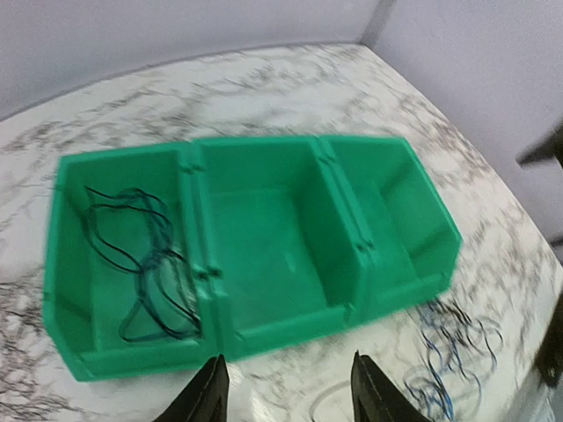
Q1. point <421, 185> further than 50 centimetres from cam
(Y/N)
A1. N

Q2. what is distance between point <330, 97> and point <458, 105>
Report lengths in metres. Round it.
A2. about 0.33 metres

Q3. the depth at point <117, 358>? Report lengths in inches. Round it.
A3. about 7 inches

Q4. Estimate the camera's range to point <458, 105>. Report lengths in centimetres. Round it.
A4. about 56 centimetres

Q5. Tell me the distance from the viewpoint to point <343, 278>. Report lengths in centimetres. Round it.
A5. about 25 centimetres

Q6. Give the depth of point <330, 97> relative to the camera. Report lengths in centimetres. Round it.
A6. about 46 centimetres

